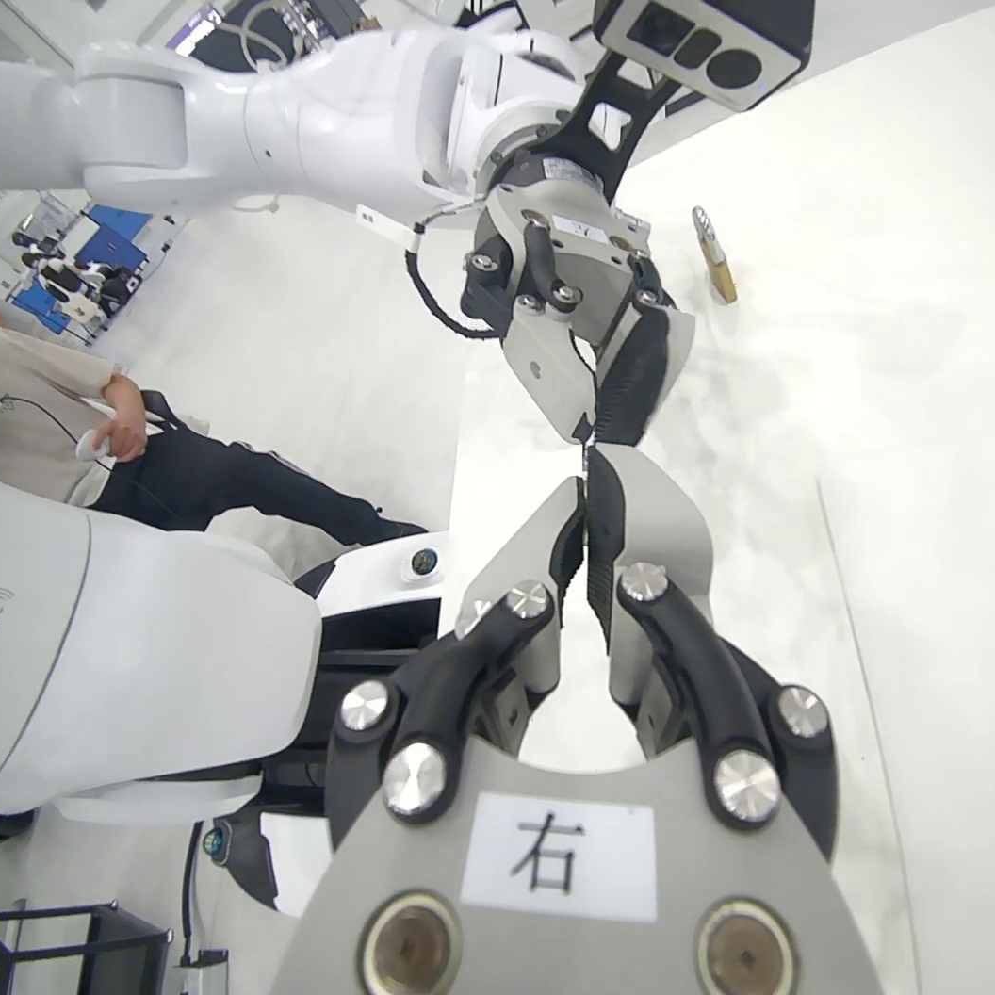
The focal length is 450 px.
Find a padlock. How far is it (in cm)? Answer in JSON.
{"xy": [716, 272], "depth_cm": 30.7}
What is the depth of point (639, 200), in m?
0.428
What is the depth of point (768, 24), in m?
0.128
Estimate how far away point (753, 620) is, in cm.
22.5
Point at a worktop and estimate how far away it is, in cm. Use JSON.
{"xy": [946, 331], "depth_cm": 23.7}
